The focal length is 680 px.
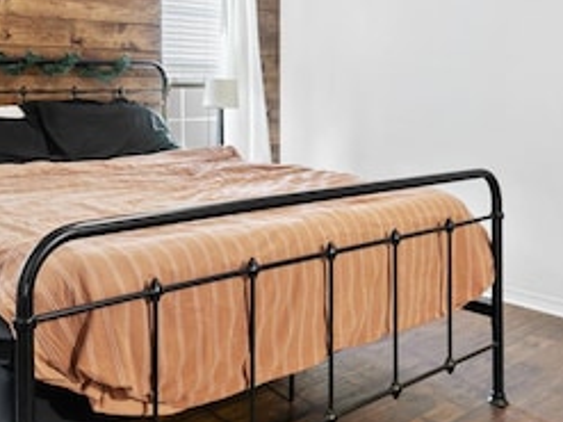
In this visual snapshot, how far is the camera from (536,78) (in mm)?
4093

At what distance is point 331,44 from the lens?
5018mm

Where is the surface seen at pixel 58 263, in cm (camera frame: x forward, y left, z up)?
(155, 52, -12)

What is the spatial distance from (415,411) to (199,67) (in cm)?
277

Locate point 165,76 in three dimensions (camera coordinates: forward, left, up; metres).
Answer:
(4.35, 0.76, 0.88)

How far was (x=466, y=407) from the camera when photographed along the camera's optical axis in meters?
2.91

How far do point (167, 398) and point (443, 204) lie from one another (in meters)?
1.30

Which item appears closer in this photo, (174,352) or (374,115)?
(174,352)

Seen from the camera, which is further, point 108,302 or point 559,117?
point 559,117

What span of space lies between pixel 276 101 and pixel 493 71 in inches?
63.4

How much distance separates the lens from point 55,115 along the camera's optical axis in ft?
11.5

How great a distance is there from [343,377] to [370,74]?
2.42 metres

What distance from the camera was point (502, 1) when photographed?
163 inches

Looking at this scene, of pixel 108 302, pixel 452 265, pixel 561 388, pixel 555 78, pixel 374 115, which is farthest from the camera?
pixel 374 115

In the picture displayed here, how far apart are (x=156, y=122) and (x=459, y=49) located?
190 cm

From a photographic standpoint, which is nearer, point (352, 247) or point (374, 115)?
point (352, 247)

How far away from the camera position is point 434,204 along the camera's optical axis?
2590mm

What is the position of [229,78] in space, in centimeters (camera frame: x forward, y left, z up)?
(455, 36, 89)

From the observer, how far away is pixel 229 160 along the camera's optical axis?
12.1 feet

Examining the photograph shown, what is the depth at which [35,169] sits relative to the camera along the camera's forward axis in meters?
3.01

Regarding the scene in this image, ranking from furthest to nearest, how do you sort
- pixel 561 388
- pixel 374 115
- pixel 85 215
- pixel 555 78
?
1. pixel 374 115
2. pixel 555 78
3. pixel 561 388
4. pixel 85 215

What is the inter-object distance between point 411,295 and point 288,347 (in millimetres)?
612

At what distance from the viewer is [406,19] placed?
4.58 meters
